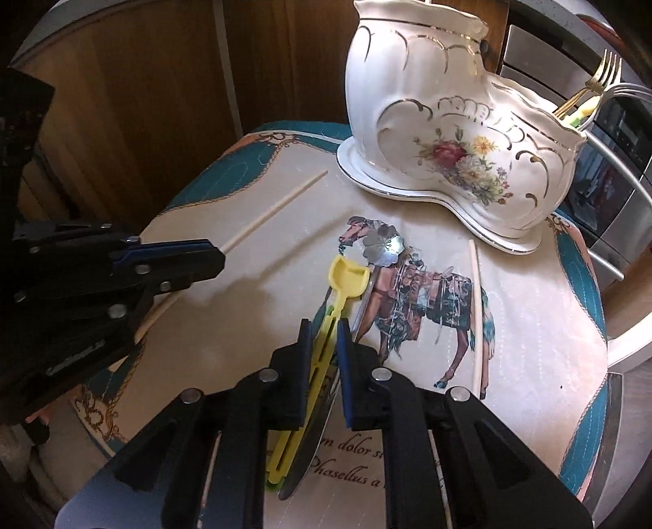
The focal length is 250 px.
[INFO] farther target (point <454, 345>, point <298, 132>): Point <298, 132>
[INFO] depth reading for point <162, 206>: 35.1 centimetres
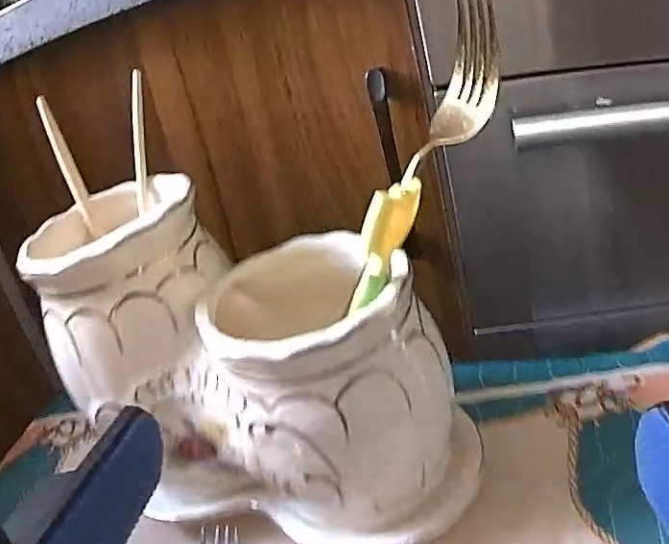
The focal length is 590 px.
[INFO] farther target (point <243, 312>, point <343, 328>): Point <243, 312>
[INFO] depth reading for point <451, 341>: 51.2 centimetres
